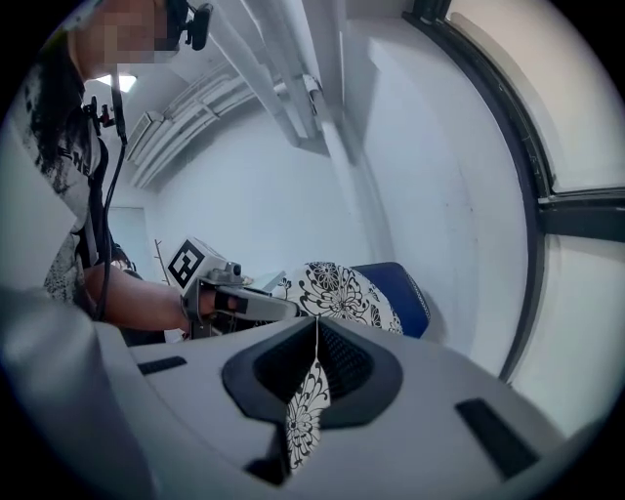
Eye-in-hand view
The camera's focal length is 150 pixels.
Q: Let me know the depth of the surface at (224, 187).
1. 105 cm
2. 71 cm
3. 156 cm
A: 3.
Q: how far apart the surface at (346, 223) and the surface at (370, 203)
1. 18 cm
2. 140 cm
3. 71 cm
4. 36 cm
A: 4.
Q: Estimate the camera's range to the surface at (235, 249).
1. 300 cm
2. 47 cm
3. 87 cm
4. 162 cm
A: 4.
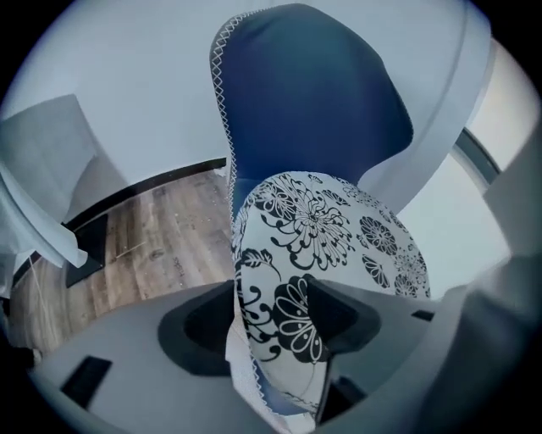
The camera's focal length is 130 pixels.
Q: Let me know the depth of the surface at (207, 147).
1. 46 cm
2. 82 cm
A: 2.
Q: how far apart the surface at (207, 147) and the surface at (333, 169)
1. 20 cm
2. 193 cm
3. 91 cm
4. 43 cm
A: 3.
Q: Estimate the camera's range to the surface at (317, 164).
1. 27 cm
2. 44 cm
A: 1.
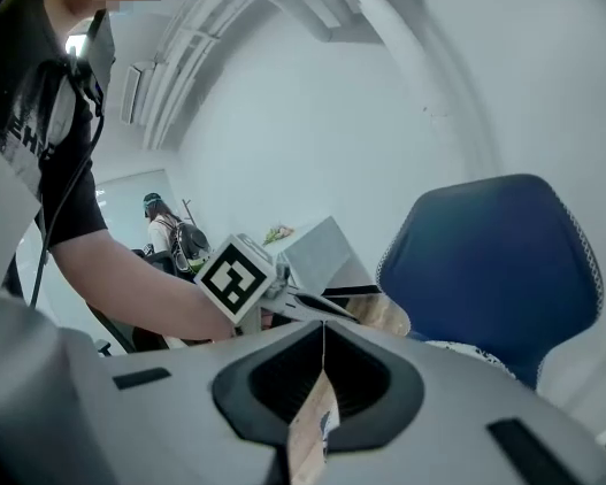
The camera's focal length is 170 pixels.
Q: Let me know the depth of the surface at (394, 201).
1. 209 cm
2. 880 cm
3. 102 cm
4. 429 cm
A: 3.
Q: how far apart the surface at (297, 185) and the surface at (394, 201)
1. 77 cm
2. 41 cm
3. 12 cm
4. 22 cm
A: 1.
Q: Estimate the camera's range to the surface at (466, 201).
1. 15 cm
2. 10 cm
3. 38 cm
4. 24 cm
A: 4.
